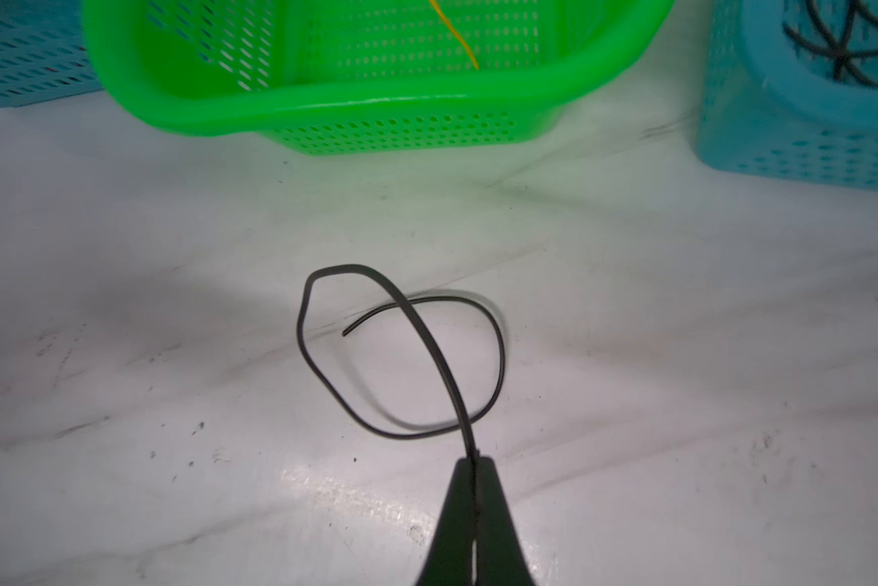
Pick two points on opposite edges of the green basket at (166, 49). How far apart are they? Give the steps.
Physical size ≈ 21.5 cm
Opposite edges: (99, 77), (612, 77)
Size in the image = 612 − 99 = 513 px
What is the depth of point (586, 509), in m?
0.196
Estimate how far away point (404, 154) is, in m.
0.234
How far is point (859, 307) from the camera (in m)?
0.193
